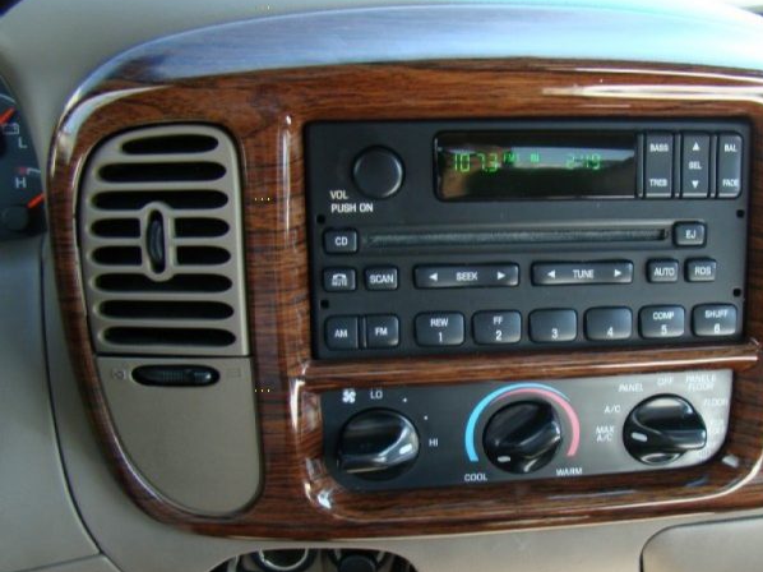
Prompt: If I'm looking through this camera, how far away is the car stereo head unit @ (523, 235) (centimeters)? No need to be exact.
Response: Close to 60 cm.

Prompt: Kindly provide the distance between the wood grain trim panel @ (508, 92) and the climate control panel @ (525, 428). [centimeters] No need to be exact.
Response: Somewhere around 16 cm.

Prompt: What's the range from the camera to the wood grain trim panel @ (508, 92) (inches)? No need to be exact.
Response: Looks like 22 in.

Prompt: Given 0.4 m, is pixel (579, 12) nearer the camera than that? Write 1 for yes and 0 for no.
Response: 0

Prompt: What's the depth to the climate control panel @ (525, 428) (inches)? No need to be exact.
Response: About 24 in from the camera.

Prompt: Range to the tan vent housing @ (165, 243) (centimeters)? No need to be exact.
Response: I'd say 57 cm.

